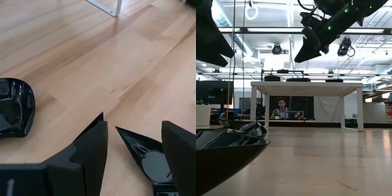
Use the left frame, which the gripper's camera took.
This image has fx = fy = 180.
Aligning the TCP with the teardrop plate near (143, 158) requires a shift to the right.
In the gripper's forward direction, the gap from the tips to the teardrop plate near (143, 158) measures 3.4 inches.
